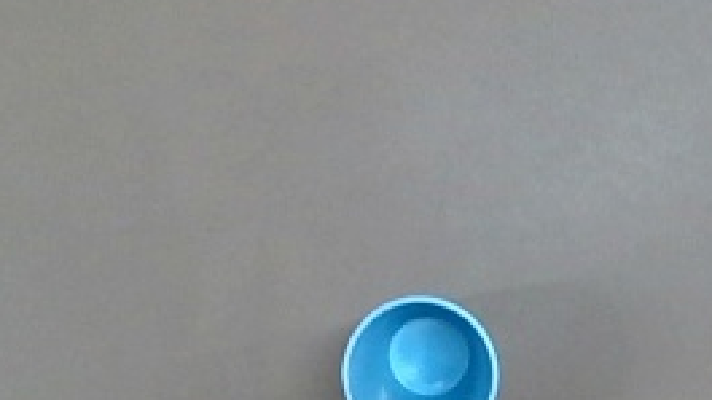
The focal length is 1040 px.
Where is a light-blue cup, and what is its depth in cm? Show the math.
Location: (420, 371)
Opposite edges: (342, 374), (498, 374)
Apparent size = 498 - 342 = 156 px
Real size ~ 8.8 cm
Depth = focal length * real size / apparent size = 1040 * 8.8 / 156 = 58.7 cm
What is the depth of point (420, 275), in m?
0.619
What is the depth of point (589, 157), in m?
0.613
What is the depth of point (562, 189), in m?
0.614
